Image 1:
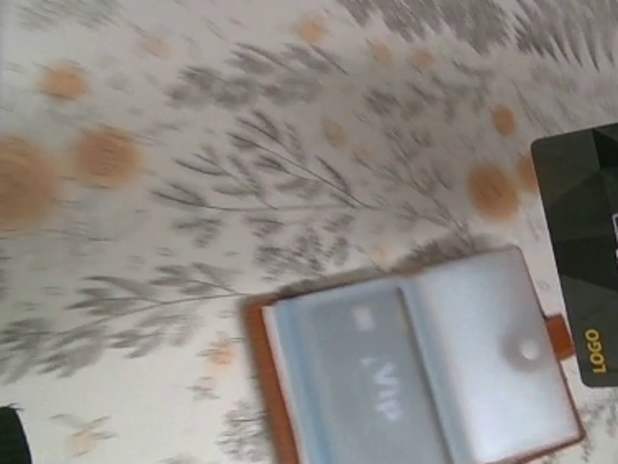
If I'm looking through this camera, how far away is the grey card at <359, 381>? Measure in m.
about 0.283 metres
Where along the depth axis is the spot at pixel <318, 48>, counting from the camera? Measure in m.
about 0.351 metres
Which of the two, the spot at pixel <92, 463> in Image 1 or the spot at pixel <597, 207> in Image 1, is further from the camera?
the spot at pixel <92, 463> in Image 1
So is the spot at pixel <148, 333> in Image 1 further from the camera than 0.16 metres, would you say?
yes
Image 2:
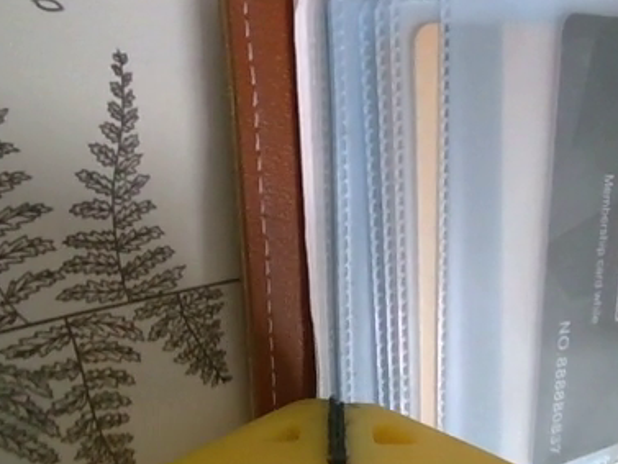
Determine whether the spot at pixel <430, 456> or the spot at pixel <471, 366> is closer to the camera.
the spot at pixel <430, 456>
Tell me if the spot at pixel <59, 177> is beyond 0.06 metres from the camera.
yes
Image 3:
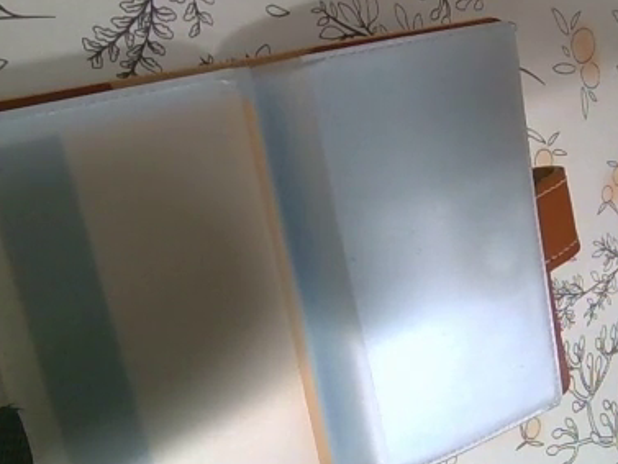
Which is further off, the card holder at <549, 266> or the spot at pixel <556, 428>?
the spot at pixel <556, 428>
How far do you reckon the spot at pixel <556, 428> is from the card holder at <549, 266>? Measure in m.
about 0.066 metres
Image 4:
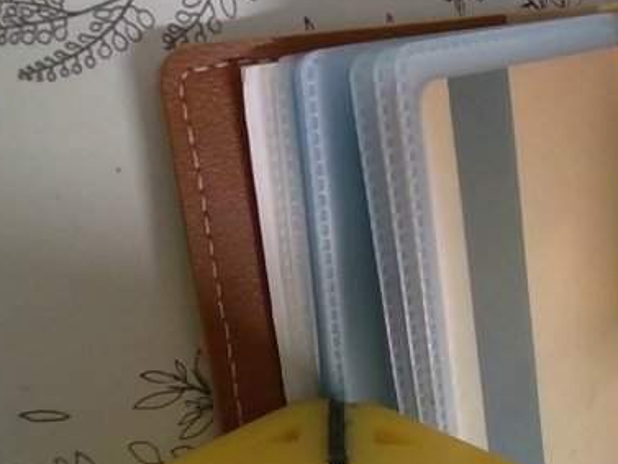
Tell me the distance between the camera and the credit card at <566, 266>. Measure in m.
about 0.101 metres
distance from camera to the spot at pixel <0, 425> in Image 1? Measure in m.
about 0.090 metres
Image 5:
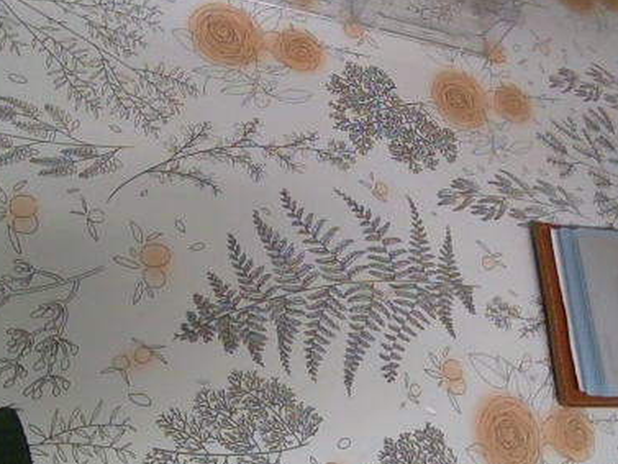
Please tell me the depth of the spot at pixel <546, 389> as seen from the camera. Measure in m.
about 0.339 metres
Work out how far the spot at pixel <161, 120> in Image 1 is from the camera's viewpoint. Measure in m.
about 0.295 metres
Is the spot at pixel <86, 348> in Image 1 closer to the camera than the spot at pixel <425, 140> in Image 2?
no
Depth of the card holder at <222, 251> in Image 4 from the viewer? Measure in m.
about 0.087 metres
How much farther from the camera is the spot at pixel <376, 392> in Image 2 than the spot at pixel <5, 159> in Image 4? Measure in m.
0.024 metres
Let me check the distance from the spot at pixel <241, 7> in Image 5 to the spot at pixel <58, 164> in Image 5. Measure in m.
about 0.137 metres
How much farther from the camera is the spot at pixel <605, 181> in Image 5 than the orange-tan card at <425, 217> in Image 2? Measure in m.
0.316 metres
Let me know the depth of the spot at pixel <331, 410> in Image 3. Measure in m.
about 0.139 metres
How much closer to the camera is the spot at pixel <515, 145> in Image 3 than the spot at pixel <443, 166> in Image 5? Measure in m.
0.212 metres
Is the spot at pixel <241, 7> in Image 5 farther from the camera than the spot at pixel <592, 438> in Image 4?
yes
